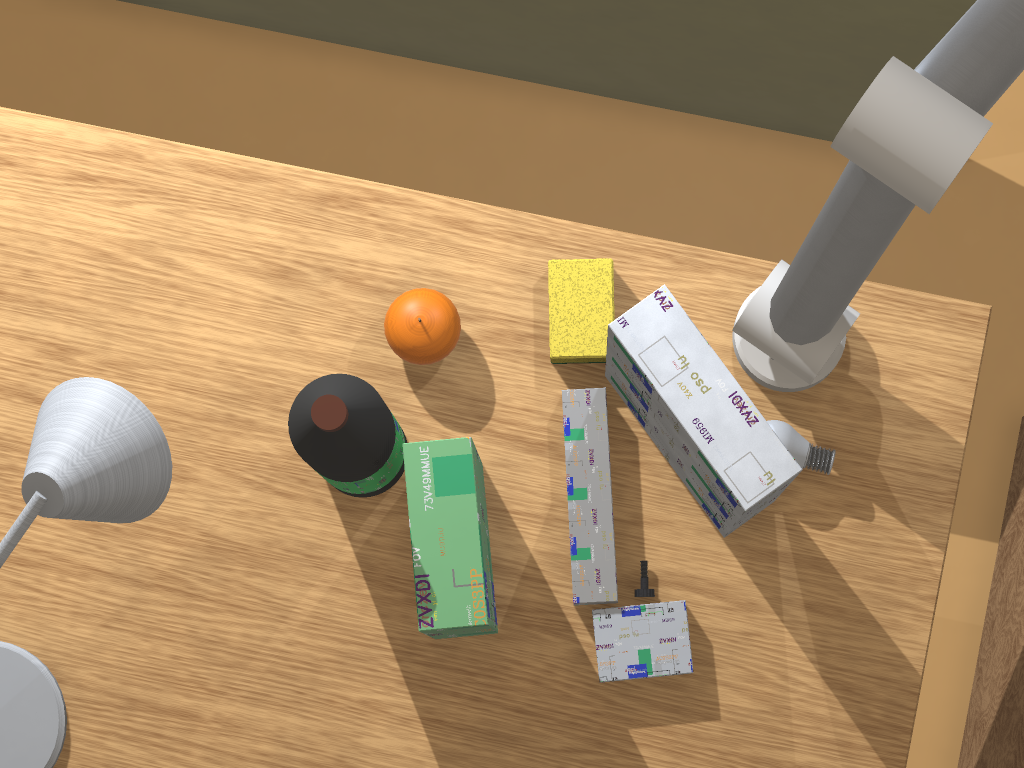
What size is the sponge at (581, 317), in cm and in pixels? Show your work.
True size ≈ 10.0 cm
Edge pixels: (580, 259), (582, 362)
Size in the image = √((582 - 580)² + (362 - 259)²) = 103 px
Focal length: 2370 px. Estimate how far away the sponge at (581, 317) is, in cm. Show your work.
Distance from the camera = focal length · true size / size in the image = 2370 · 10.0 / 103 = 230.1 cm
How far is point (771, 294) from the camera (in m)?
2.163
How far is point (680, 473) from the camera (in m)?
2.245
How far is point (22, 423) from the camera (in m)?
2.306
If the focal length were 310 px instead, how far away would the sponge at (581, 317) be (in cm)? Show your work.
Distance from the camera = focal length · true size / size in the image = 310 · 10.0 / 103 = 30.1 cm
